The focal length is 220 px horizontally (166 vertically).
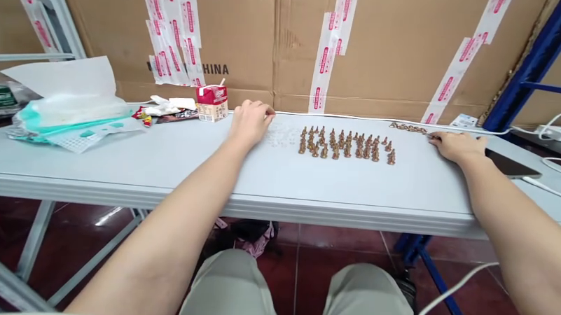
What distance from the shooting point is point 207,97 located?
468 mm

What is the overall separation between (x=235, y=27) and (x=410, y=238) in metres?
1.193

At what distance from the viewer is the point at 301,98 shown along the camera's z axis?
1.855ft

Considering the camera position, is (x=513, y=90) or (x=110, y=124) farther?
(x=513, y=90)

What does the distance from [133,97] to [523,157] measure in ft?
3.165

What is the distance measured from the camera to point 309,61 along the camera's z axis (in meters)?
0.492

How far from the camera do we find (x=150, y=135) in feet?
1.522

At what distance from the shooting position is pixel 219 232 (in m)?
1.131

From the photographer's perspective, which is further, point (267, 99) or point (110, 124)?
point (267, 99)

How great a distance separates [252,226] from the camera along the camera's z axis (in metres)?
1.108

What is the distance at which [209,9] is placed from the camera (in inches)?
16.84

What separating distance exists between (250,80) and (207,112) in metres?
0.170

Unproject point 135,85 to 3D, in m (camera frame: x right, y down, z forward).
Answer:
(-0.410, -0.270, 0.597)

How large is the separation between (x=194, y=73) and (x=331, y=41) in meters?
0.373

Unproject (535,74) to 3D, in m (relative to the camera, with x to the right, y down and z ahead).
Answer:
(0.605, -0.254, 0.444)

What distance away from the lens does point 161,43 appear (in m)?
0.496

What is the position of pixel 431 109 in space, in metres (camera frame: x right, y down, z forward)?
(0.415, -0.172, 0.558)

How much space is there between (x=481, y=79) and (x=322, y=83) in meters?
0.399

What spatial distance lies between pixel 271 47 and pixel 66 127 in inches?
17.77

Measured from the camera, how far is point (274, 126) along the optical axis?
0.499m
